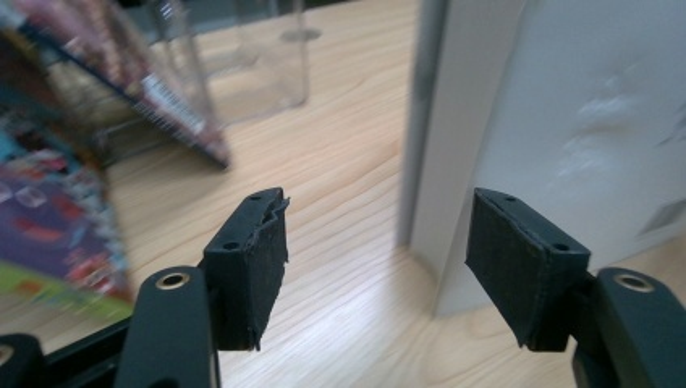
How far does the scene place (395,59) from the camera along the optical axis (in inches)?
14.66

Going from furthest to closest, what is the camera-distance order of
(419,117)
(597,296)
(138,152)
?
(138,152) > (419,117) > (597,296)

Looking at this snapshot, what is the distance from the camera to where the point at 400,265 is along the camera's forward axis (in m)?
0.177

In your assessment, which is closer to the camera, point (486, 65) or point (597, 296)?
point (597, 296)

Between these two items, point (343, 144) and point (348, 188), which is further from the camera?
point (343, 144)

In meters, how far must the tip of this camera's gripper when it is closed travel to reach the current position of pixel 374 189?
0.108

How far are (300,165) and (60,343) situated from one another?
0.153 metres

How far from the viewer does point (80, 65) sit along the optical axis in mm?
153

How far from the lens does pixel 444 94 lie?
125 mm

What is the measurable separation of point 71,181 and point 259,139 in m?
0.118

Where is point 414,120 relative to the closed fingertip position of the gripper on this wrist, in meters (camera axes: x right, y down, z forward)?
(0.018, -0.036, 0.027)

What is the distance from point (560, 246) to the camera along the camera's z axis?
0.069m

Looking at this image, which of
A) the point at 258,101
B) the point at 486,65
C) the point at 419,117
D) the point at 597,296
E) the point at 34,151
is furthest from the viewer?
the point at 258,101

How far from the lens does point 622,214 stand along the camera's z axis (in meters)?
0.156

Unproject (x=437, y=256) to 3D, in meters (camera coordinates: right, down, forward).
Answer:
(0.044, 0.029, 0.162)

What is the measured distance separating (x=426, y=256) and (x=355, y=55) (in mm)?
279

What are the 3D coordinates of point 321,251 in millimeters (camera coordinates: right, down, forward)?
(-11, 30, 185)

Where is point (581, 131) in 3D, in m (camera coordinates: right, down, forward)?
(0.082, -0.022, 0.119)

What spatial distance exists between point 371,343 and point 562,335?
89 mm

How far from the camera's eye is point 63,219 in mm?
152

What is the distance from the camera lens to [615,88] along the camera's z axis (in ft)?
0.365

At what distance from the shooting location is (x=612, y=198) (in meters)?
0.146

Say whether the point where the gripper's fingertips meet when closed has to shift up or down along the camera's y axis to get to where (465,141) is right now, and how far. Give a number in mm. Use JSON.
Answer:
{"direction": "up", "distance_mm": 25}

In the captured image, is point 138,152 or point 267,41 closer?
point 138,152

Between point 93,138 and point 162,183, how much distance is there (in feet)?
0.242

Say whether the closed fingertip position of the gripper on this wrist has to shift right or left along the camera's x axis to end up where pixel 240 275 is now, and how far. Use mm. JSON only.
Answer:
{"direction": "left", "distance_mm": 30}

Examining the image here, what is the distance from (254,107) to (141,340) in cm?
26.5
